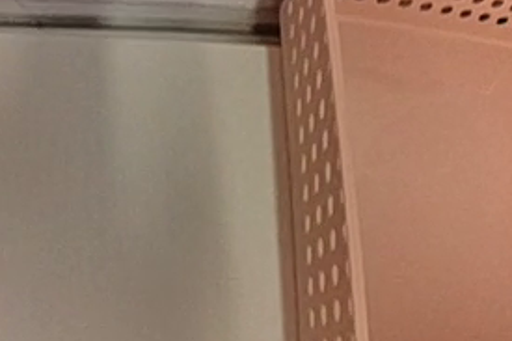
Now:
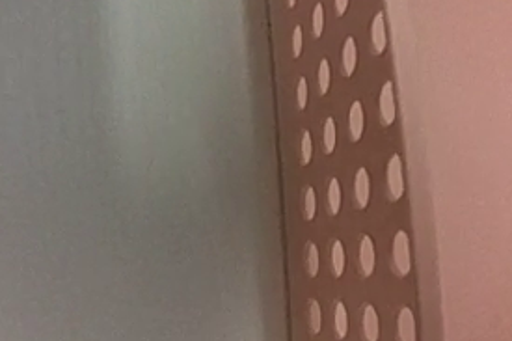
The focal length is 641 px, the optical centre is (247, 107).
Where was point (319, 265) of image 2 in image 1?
[312, 256]
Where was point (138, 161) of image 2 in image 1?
[207, 205]
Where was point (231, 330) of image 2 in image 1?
[262, 307]
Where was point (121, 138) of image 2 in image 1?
[198, 192]
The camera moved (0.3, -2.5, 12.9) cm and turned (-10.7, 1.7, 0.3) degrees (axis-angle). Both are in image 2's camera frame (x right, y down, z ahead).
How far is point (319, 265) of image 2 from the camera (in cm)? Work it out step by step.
Match in image 1: (312, 256)
Lens distortion: small
With the camera's turn undone = (312, 256) rotated by (10.7, -1.7, -0.3) degrees = (292, 133)
Parallax in y = 133 − 265 = -132 px
Pixels from centre = 133 − 107 = 26 px
Depth = (focal length × move down − pixels from centre × move ahead) / parallax = (641 × (-2.5) − 26 × 12.9) / (-132) = (-1602.5 − 335.4) / (-132) = -1937.9 / (-132) = 14.7 cm
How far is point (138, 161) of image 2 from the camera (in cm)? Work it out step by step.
Match in image 1: (207, 205)
Lens distortion: small
With the camera's turn undone = (207, 205) rotated by (10.7, -1.7, -0.3) degrees = (189, 85)
Parallax in y = 85 − 161 = -76 px
Pixels from centre = 85 − 107 = -22 px
Depth = (focal length × move down − pixels from centre × move ahead) / parallax = (641 × (-2.5) − (-22) × 12.9) / (-76) = (-1602.5 − (-283.8)) / (-76) = -1318.7 / (-76) = 17.4 cm
